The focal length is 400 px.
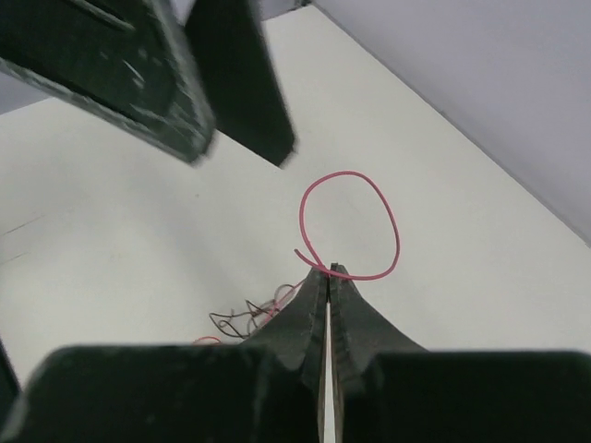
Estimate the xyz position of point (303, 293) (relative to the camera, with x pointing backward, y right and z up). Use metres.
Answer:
(-0.111, 0.002, -0.020)

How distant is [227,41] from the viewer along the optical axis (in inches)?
7.26

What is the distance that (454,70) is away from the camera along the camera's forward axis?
2.080 feet

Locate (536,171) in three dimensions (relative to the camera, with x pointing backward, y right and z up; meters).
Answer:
(-0.599, 0.382, 0.080)

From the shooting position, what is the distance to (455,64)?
62.9 cm

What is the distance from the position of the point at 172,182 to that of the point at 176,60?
0.51 m

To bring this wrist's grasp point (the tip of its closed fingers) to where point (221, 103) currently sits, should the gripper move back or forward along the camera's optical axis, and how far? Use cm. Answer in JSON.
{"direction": "forward", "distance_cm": 4.0}

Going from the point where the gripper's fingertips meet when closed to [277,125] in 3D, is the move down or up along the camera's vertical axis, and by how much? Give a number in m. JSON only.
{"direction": "up", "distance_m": 0.064}

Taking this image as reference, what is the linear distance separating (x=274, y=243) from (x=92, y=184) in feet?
0.89

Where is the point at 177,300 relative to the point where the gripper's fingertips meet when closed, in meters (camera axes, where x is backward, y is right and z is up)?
(-0.353, -0.155, -0.078)

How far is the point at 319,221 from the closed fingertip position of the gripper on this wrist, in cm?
41.7

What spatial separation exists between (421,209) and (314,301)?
0.51 meters

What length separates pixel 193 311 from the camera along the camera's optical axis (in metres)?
0.49

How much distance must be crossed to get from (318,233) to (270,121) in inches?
14.87

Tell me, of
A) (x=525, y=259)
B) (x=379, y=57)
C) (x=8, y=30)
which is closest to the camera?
(x=8, y=30)

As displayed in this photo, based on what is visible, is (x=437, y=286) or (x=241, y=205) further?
(x=241, y=205)

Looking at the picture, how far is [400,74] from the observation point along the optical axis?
0.74 meters

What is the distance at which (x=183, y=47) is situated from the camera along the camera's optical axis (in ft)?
0.34

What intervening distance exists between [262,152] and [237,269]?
35.3 cm

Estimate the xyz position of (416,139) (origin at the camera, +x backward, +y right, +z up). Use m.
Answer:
(-0.654, 0.203, 0.137)

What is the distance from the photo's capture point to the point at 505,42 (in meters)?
0.54

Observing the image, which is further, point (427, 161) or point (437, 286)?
point (427, 161)

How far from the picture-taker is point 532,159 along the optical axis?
1.951 ft

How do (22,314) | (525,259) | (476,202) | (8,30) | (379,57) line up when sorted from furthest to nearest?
(379,57)
(476,202)
(525,259)
(22,314)
(8,30)

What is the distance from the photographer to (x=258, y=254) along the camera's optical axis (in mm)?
536

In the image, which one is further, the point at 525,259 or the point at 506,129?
the point at 506,129

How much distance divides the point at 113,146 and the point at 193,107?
57.8cm
